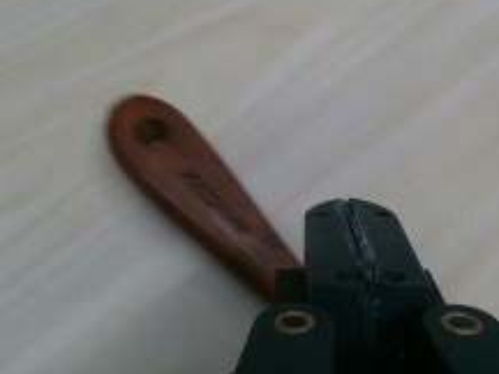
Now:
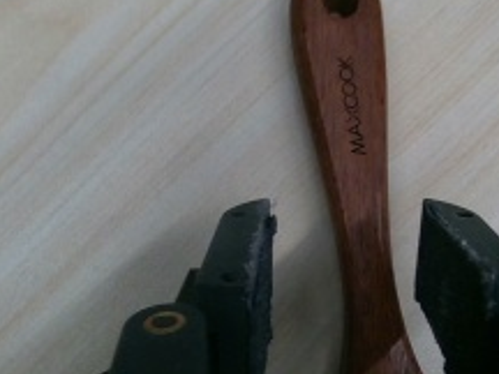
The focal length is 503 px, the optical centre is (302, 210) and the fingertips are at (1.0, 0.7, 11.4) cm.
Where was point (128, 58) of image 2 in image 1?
[336, 58]
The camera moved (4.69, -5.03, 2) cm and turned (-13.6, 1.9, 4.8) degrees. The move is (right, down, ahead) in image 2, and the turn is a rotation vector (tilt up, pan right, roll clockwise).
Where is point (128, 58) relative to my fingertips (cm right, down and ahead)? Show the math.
Same point in image 1: (336, 58)
Lens distortion: small
Without the rotation = (336, 58) rotated by (13.6, -1.9, -4.8) degrees = (302, -87)
Parallax in x = 302 - 128 = 174 px
Pixels from centre = 302 - 302 = 0 px
Depth = (focal length * move right - pixels from centre * move ahead) / parallax = (503 * 4.69 - 0 * 2) / 174 = (2359.07 - 0) / 174 = 2359.07 / 174 = 13.6 cm
Right of the camera = (x - centre x) * depth / focal length = (128 - 302) * 13.6 / 503 = -4.7 cm
Down from the camera = (y - centre y) * depth / focal length = (58 - 210) * 13.6 / 503 = -4.1 cm
From the fingertips = (right, down, depth) - fingertips = (-4.7, -4.1, 13.6) - (1.0, 0.7, 11.4) = (-5.7, -4.8, 2.2) cm
Is that point where the fingertips would close? no
